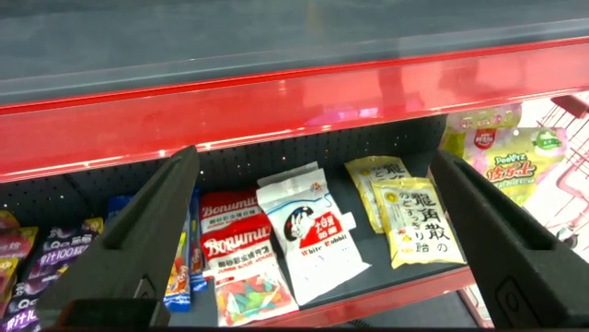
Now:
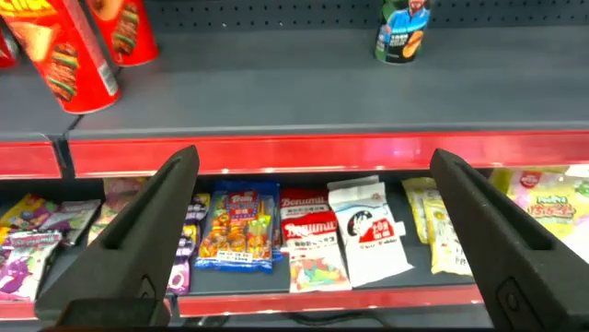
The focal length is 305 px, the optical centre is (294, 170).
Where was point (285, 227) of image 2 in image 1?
[205, 244]
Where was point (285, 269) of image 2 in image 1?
[210, 300]
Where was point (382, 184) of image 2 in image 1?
[321, 171]
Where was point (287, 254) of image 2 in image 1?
[211, 278]
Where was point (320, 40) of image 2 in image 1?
out of view
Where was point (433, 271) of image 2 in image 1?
[394, 265]
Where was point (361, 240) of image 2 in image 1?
[302, 244]
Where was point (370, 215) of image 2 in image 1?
[310, 210]
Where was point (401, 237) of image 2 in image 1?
[351, 231]
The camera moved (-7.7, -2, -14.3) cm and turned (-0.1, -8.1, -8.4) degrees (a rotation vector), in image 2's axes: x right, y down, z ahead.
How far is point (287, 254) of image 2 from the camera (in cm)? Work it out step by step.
In image 1: (211, 278)
Lens distortion: small
Without the rotation = (211, 278) rotated by (0.1, 8.1, 8.4) degrees = (242, 264)
Shift in x = 242 - 287 = -45 px
Pixels from centre = 242 - 294 = -52 px
Depth = (focal length * move right - pixels from centre * move ahead) / shift = (305 * (-7.7) - (-52) * (-14.3)) / (-45) = (-2348.5 - 743.6) / (-45) = -3092.1 / (-45) = 68.7 cm
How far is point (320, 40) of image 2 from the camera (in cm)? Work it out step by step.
In image 1: out of view, so can't triangulate
Estimated depth: about 50.7 cm
